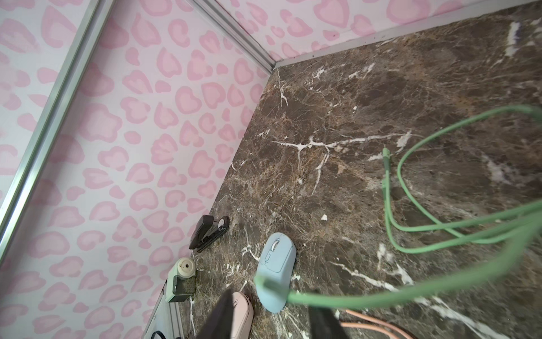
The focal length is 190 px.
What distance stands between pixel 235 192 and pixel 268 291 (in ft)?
0.87

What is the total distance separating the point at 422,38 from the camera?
0.27 metres

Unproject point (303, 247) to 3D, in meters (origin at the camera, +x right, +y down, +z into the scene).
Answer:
(0.054, 0.115, 0.301)

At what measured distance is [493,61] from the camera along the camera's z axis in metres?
0.20

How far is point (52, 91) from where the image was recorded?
38.3cm

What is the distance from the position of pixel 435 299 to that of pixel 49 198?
733 millimetres

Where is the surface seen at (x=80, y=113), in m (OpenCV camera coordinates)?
(-0.438, -0.122, 0.440)

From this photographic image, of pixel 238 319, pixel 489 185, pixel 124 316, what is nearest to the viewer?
pixel 238 319

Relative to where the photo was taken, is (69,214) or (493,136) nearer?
(493,136)

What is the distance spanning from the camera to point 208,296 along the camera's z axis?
44.8 centimetres

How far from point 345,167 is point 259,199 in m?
0.20

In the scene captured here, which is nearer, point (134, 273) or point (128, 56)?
point (128, 56)

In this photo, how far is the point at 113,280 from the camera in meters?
0.57

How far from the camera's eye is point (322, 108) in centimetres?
36.8

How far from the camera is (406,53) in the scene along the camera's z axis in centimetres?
27.7

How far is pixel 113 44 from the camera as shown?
1.435 ft

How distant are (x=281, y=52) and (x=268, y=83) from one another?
8.9 cm

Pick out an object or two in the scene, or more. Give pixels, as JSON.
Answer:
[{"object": "green cable", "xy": [386, 187]}]
